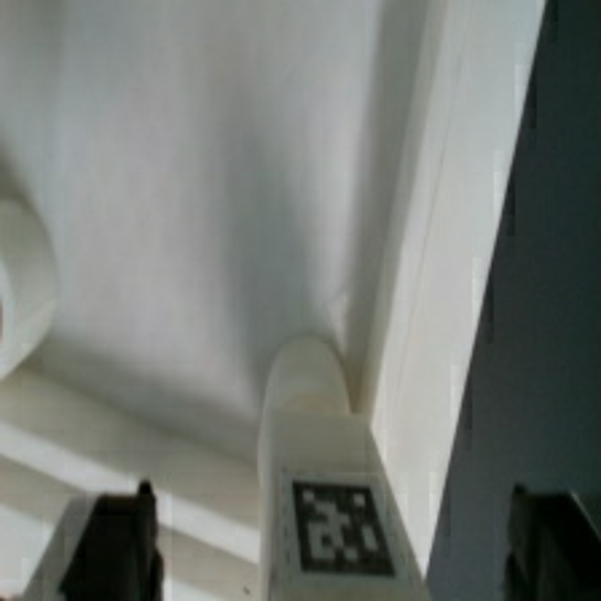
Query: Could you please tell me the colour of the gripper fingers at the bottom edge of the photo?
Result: Black
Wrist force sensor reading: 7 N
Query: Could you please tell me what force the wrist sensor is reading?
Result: The wrist force sensor is reading 7 N.
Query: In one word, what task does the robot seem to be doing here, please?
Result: Assembly
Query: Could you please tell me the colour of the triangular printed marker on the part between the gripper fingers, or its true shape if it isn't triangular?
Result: Square
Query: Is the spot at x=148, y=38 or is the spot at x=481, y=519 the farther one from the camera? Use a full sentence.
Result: From the camera's viewpoint, the farther of the spot at x=148, y=38 and the spot at x=481, y=519 is the spot at x=481, y=519.
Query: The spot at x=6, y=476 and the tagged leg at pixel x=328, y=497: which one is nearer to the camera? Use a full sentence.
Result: In the comparison between the spot at x=6, y=476 and the tagged leg at pixel x=328, y=497, the closer to the camera is the tagged leg at pixel x=328, y=497.
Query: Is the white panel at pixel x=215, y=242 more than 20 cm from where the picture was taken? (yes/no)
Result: No.
